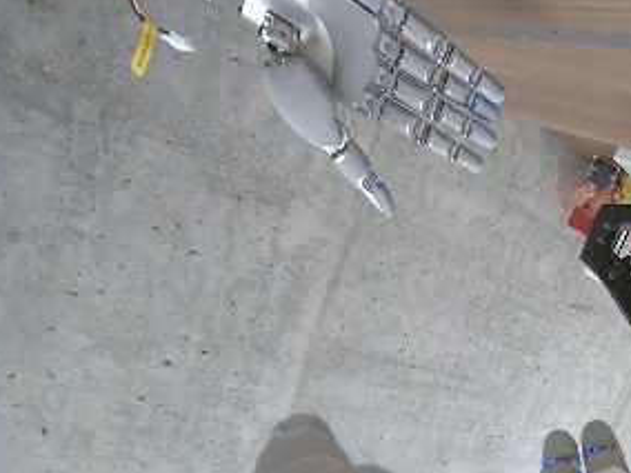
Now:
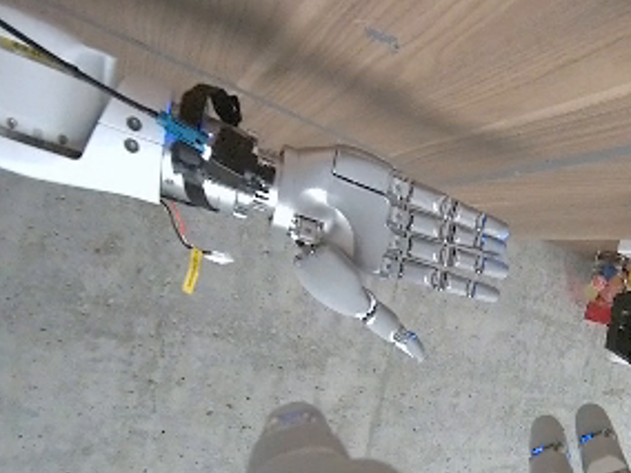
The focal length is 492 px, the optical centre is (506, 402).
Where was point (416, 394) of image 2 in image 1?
[382, 261]
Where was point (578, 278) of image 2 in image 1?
[570, 180]
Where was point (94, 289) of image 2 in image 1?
[26, 49]
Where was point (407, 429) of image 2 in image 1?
[367, 295]
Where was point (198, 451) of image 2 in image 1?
[140, 266]
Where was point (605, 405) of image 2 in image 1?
[570, 318]
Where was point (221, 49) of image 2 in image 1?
out of view
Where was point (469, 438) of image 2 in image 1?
[430, 319]
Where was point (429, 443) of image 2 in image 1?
[388, 314]
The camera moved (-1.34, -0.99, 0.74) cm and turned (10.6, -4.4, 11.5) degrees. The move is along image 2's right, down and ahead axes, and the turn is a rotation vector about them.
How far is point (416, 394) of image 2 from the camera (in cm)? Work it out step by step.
In image 1: (382, 261)
Lens distortion: small, but non-square pixels can throw off triangulation
Depth ≈ 99.7 cm
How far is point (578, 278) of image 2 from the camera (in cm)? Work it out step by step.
In image 1: (570, 180)
Lens distortion: small, but non-square pixels can throw off triangulation
Depth ≈ 119.8 cm
